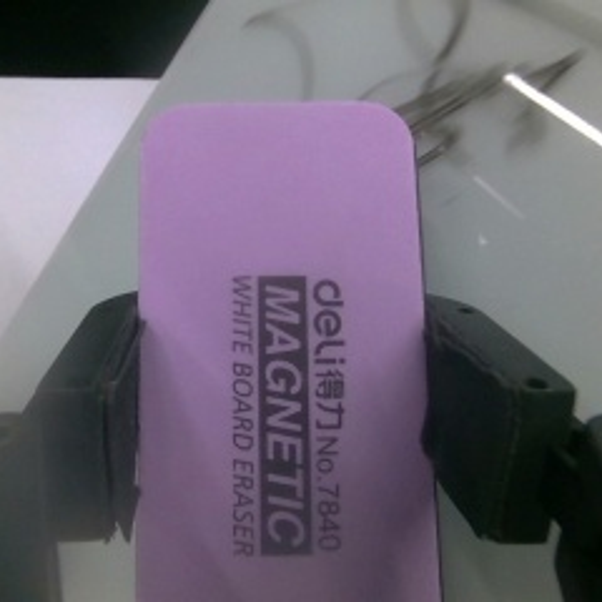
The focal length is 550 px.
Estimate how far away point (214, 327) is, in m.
0.084
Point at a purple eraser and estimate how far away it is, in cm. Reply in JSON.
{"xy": [287, 482], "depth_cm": 7.9}
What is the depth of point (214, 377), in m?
0.082
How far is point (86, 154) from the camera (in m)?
0.410
